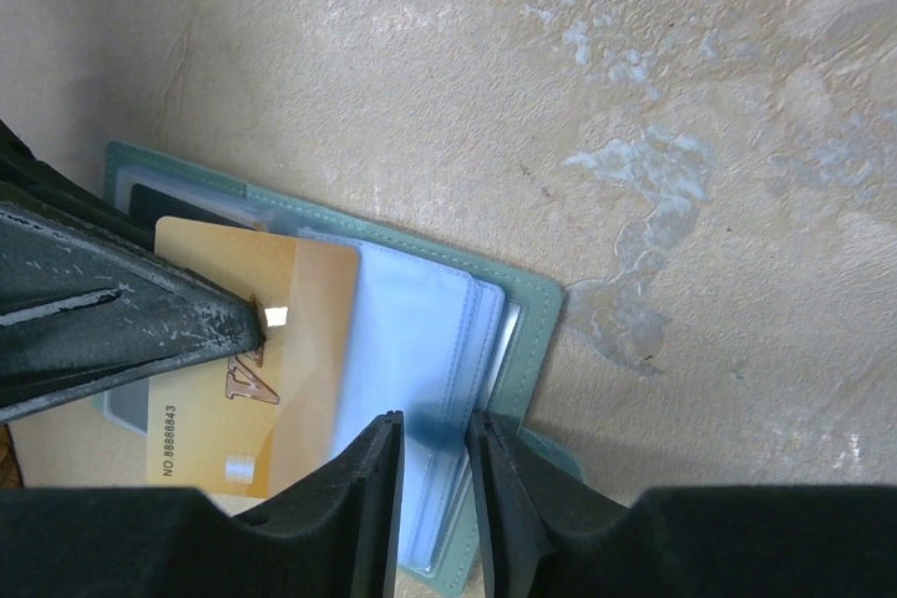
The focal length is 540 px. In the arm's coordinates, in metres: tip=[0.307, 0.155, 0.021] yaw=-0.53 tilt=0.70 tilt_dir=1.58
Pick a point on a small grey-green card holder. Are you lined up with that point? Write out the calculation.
Small grey-green card holder: pixel (137, 167)
Where the gripper would land if lowered straight down: (450, 426)
Error right in the image ≈ -0.114 m
Error up in the image ≈ 0.077 m
Image right, in the arm's axes = (cos(yaw), sin(yaw)) = (cos(-0.53), sin(-0.53)) = (0.863, -0.506)
Image up, in the arm's axes = (-sin(yaw), cos(yaw)) = (0.506, 0.863)
Move = error right * image right + error up * image up = -0.114 * (0.863, -0.506) + 0.077 * (0.506, 0.863) = (-0.059, 0.124) m
Goal = tip + move = (0.307, 0.155) + (-0.059, 0.124) = (0.248, 0.279) m
Distance to move = sqrt((-0.059)^2 + 0.124^2) = 0.137 m
Lined up (within 0.02 m)? 0.137 >= 0.02, so no
